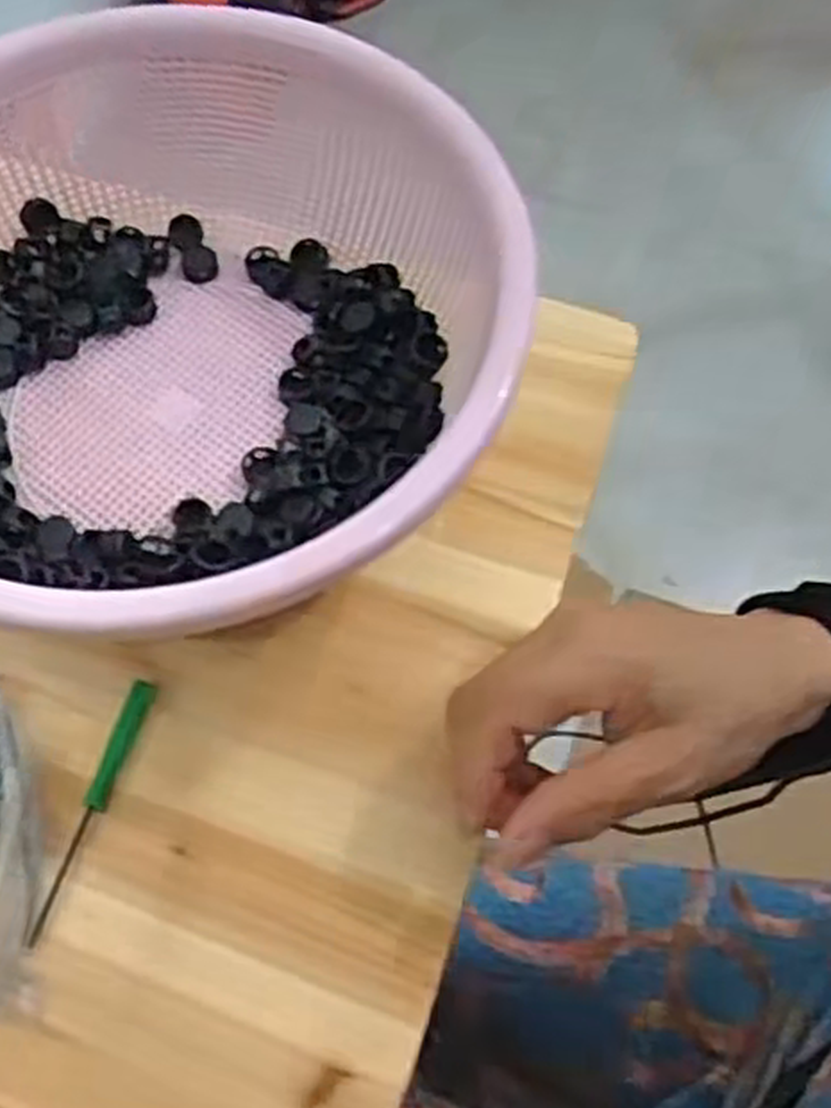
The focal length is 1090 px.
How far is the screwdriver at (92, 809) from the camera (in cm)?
39.5
